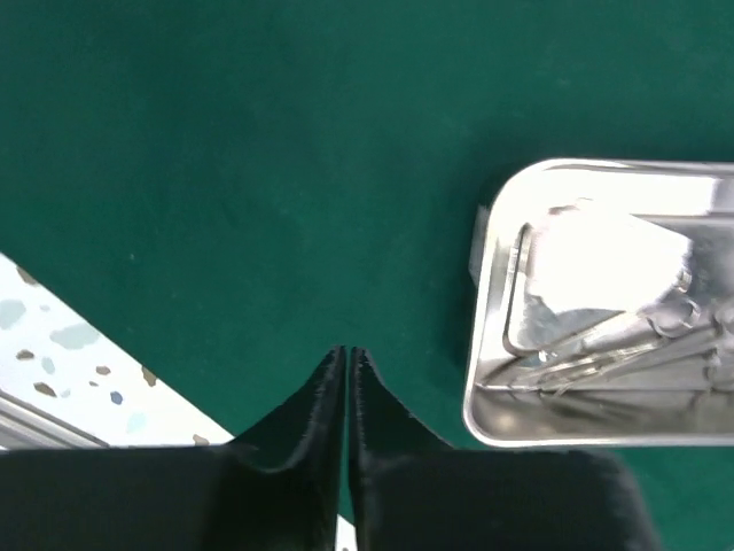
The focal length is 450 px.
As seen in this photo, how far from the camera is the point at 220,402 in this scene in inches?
11.01

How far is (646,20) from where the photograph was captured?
0.209 metres

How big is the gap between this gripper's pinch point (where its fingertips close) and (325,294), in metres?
0.109

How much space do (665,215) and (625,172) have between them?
0.120ft

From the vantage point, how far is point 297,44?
205 mm

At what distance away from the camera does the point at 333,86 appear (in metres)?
0.213

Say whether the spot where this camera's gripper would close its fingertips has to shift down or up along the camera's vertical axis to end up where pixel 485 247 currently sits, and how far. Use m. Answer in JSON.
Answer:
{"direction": "up", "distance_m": 0.040}

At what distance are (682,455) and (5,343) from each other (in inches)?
17.68

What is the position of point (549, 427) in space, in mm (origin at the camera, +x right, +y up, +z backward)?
(106, -89, -268)

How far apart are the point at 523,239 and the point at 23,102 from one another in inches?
10.16

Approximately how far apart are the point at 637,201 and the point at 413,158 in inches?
4.92

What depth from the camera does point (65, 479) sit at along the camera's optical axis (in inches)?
1.25

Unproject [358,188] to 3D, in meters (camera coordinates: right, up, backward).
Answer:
(-0.008, 0.047, -0.232)

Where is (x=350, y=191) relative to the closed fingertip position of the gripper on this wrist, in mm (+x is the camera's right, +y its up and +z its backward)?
(-4, 70, -84)

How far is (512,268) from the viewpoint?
25.3 cm

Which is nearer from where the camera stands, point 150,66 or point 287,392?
point 150,66

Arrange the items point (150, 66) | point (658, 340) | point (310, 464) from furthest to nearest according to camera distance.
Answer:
point (658, 340)
point (150, 66)
point (310, 464)

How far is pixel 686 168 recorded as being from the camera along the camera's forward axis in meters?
0.236

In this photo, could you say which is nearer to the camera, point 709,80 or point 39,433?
point 709,80

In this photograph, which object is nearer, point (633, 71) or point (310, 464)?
point (310, 464)

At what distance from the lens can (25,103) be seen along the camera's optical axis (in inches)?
8.23

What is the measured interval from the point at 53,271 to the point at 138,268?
4.6cm

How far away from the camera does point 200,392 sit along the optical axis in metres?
0.276

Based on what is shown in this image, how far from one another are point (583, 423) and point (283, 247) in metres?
0.211

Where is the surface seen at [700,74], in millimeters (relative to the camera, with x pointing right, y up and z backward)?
(161, 102, -219)

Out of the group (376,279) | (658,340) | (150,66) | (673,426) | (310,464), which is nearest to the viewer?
(310,464)

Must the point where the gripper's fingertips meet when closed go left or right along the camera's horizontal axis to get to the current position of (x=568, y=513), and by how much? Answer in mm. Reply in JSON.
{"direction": "right", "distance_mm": 22}
